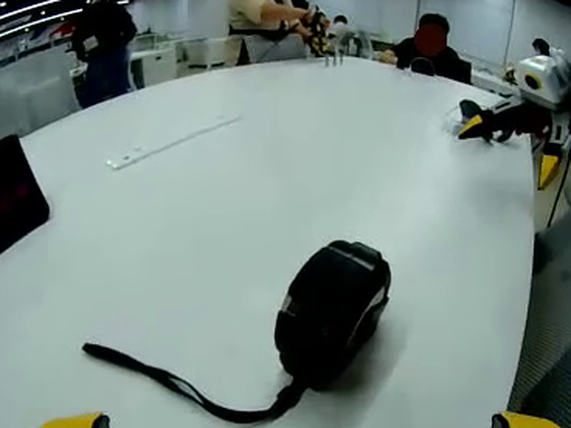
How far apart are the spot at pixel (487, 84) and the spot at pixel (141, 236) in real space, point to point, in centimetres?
About 370.7 centimetres.
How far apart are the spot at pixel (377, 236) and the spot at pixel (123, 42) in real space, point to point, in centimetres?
About 289.5 centimetres.
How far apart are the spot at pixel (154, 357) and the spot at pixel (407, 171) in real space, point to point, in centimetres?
About 44.0 centimetres.
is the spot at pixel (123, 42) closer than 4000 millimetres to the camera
Yes.
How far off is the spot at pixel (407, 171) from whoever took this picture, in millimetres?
I'd estimate 496 millimetres.
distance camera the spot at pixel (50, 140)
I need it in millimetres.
That's 702 millimetres.
